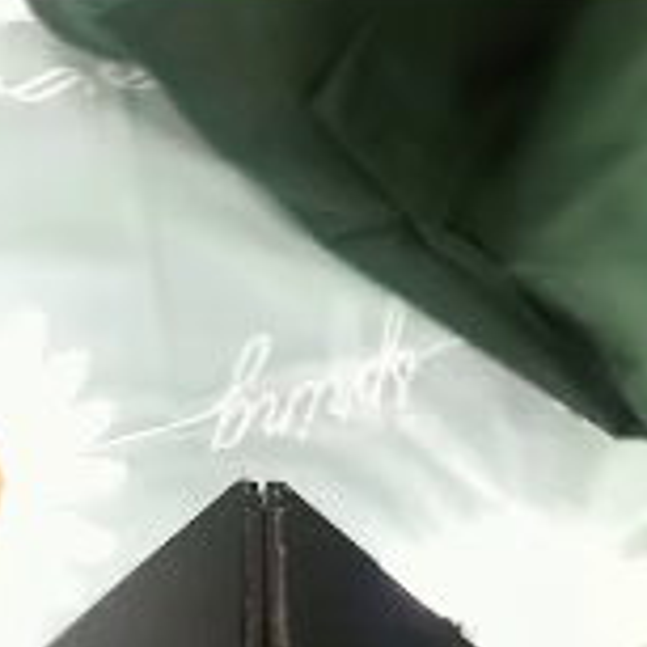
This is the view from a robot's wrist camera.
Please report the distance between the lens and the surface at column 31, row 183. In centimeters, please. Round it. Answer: 30
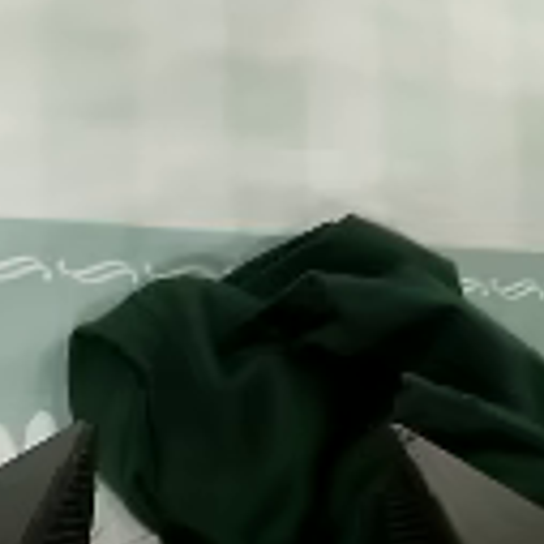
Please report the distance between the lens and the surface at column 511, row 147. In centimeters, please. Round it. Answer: 49
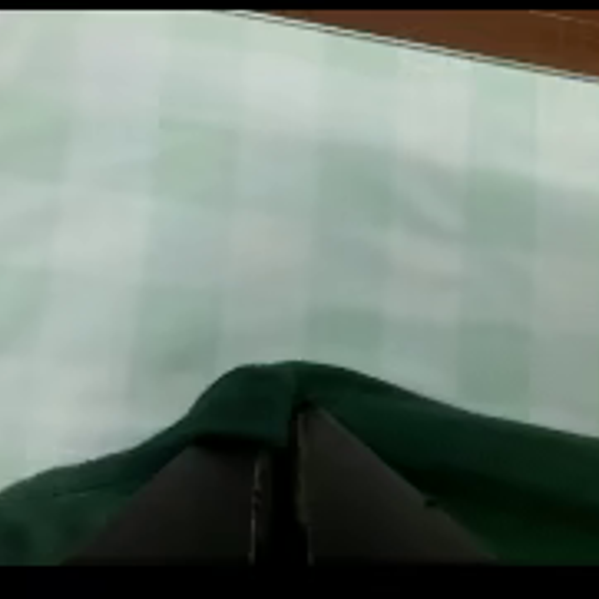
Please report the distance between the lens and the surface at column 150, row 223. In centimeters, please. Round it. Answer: 36
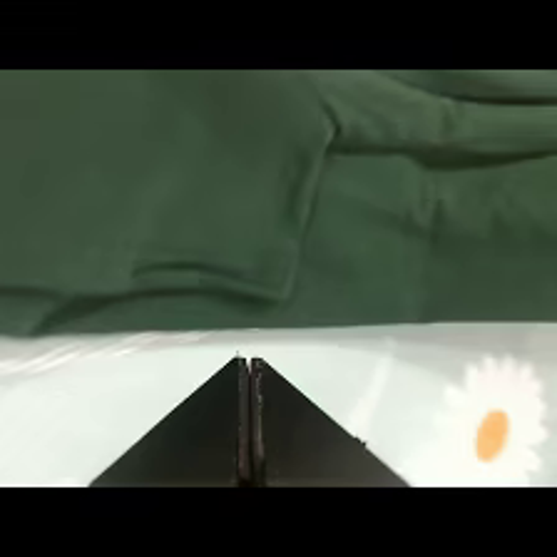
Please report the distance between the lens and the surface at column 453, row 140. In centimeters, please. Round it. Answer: 38
